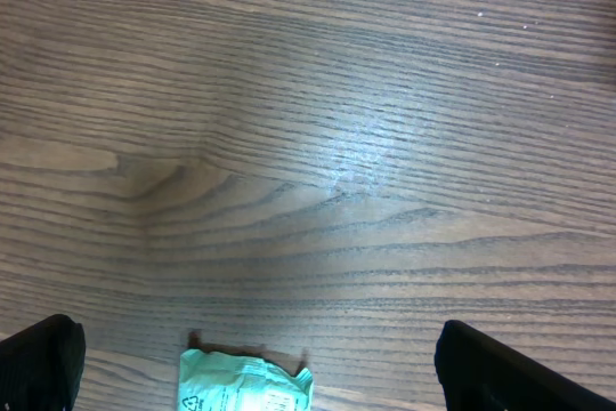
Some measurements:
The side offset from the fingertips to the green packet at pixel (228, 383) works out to 0.5 inches to the left.
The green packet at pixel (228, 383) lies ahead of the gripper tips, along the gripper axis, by 2.9 inches.
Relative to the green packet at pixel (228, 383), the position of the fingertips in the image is higher.
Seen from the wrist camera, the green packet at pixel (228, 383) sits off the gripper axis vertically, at 4.3 inches down.
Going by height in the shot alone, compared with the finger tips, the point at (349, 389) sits lower.
